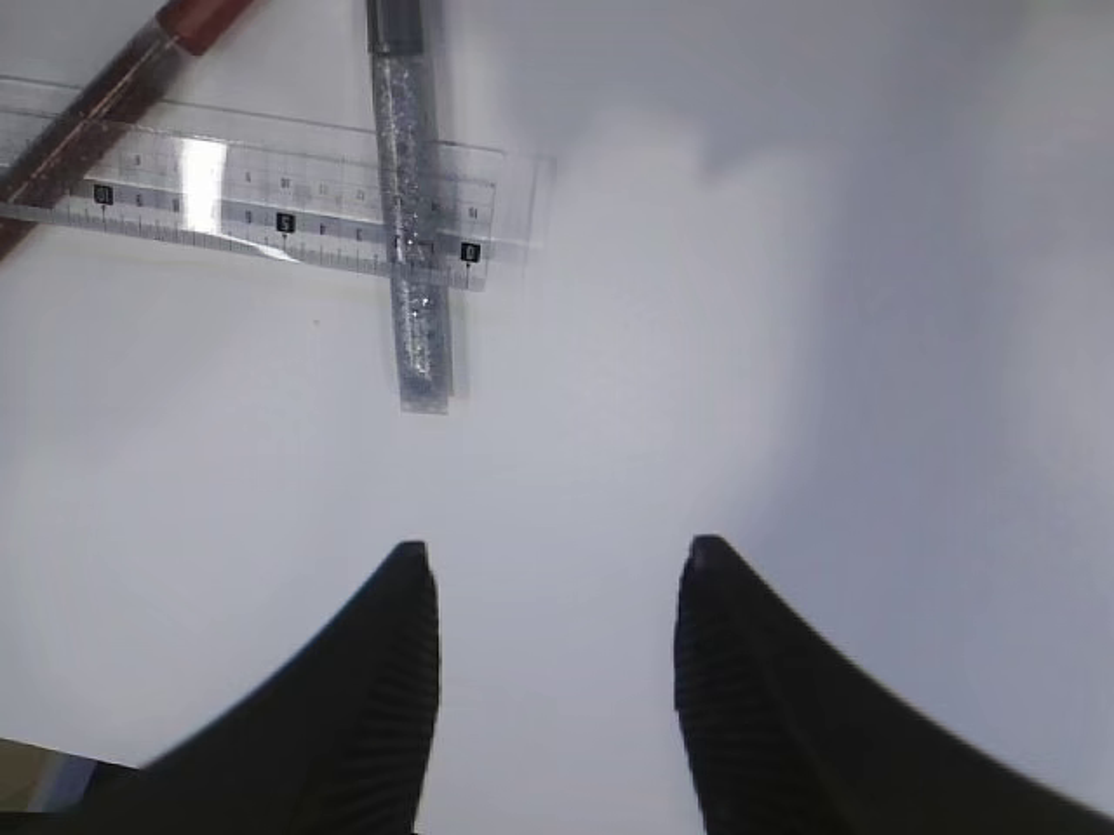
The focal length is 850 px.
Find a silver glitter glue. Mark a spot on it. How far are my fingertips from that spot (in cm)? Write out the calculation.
Where the fingertips would meet: at (552, 564), depth ≈ 12.1 cm
Silver glitter glue: at (411, 228), depth ≈ 22.7 cm
Forward = object depth − fingertip depth = 22.7 − 12.1 = 10.6 cm
Right of the fingertips ≈ -3.8 cm
Down from the fingertips ≈ -6.7 cm
Straight-line distance = √(forward² + right² + down²) = √(10.6² + (-3.8)² + (-6.7)²) = 13.1 cm
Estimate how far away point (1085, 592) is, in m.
0.255
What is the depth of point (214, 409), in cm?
26.7
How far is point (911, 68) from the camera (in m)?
0.212
